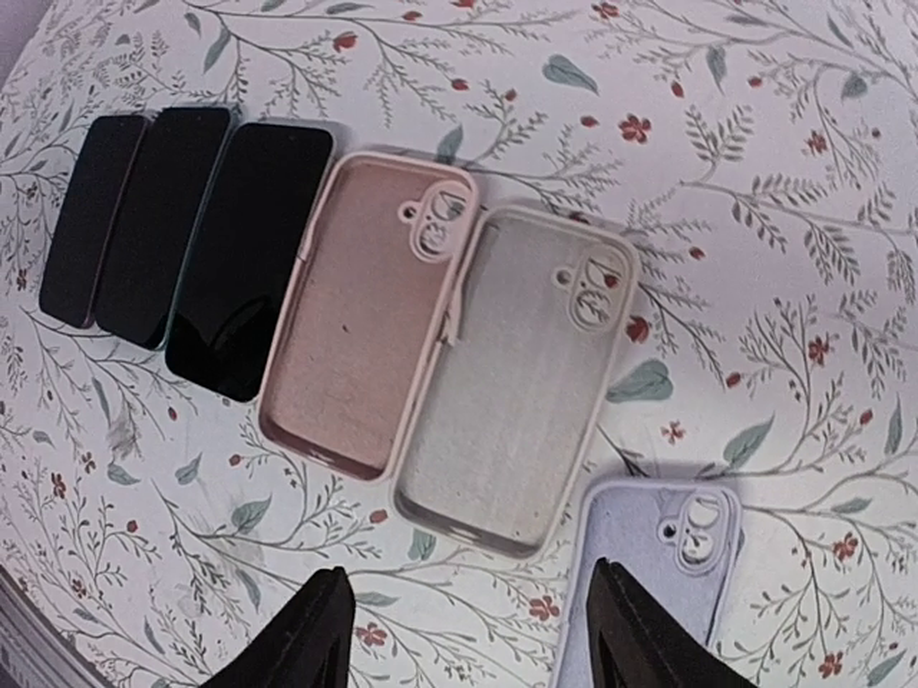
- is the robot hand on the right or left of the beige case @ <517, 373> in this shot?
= left
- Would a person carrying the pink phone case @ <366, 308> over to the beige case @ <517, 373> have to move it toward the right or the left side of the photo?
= right
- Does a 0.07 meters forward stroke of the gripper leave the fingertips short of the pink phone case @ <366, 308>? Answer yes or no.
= Yes
